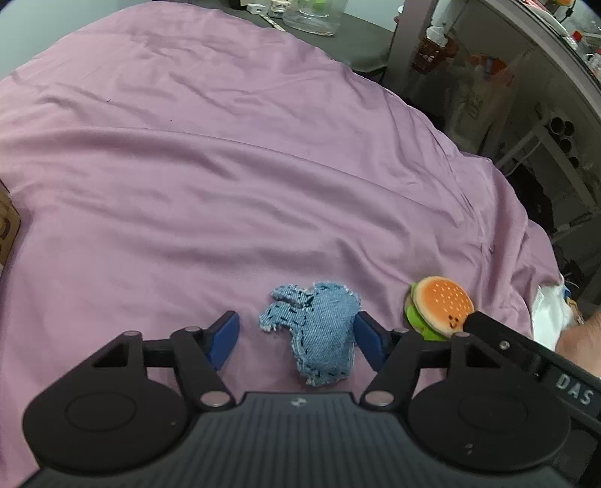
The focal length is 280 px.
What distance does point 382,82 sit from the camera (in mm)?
496

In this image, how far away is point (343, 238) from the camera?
18.3 centimetres

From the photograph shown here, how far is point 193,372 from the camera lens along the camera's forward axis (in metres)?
0.070

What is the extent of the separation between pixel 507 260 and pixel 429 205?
0.100 m

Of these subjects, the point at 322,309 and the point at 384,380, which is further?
the point at 322,309

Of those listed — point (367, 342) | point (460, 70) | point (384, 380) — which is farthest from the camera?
point (460, 70)

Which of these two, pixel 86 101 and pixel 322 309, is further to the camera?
pixel 86 101

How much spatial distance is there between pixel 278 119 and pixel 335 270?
144mm

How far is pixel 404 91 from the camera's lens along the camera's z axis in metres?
0.614

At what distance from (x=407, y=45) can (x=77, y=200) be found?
0.507 m

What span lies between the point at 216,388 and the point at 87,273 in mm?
131

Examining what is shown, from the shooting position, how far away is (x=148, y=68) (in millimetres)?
232

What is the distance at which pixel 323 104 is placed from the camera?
24.6cm

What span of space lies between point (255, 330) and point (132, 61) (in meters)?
0.333

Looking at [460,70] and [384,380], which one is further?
[460,70]

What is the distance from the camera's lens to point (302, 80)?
256mm

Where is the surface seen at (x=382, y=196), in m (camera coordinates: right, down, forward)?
(0.063, -0.040, 0.198)

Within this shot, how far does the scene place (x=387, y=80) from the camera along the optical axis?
0.489 m

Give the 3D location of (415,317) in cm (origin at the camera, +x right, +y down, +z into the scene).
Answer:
(8.0, 4.5, 17.5)

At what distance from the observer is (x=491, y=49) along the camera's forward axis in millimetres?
403

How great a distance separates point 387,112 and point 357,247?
0.170 metres

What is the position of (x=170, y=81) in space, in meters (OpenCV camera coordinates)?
(-0.132, -0.176, 0.229)

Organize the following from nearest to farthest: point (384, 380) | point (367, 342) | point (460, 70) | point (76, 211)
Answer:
point (384, 380) < point (367, 342) < point (76, 211) < point (460, 70)
